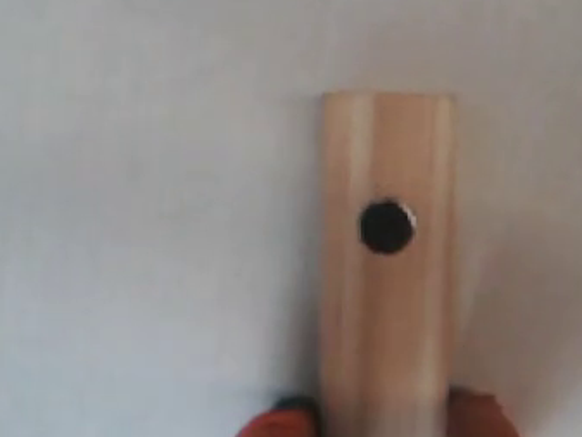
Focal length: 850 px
[request] Roughly how far is the surface at [14, 154] from the surface at [101, 358] in the actual scene? Use a full sentence.
[reply] Taking depth into account, the surface at [14, 154] and the surface at [101, 358] are 3 cm apart.
[request] The surface at [173, 325] from the surface at [532, 436], distance? Use a full sentence.
[reply] From the surface at [173, 325] to the surface at [532, 436] it is 6 cm.
[request] Judge whether the surface at [23, 406] lies more than 20 cm away from the camera. (yes/no)
[reply] no
[request] I'd like the distance from the camera to the surface at [173, 325]. Use a full sentence.
[reply] In camera coordinates, the surface at [173, 325] has a depth of 13 cm.
[request] Can you tell if the surface at [299, 379] is more than 7 cm away from the camera? (yes/no)
[reply] yes
[request] Give an estimate of the distance between the surface at [23, 406] and the surface at [299, 379]. Use a full sentence.
[reply] The 3D distance between the surface at [23, 406] and the surface at [299, 379] comes to 4 cm.
